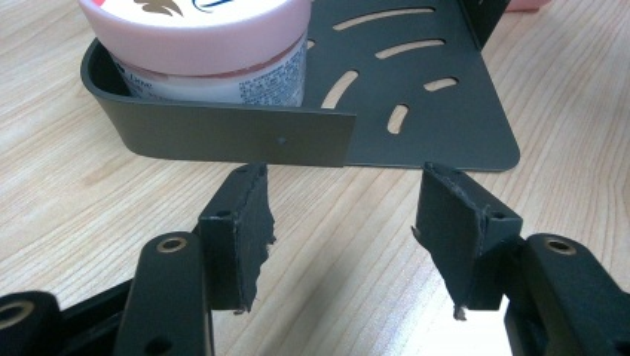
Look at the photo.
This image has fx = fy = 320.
the tray wall at (223, 137) vs the jar at (201, 37) closest	jar
the spot at (79, 137) vs the spot at (535, 46) closest	spot at (79, 137)
the spot at (413, 325) vs the spot at (623, 125) closest	spot at (413, 325)
camera-to-spot at (550, 86) distance (centimeters)	22
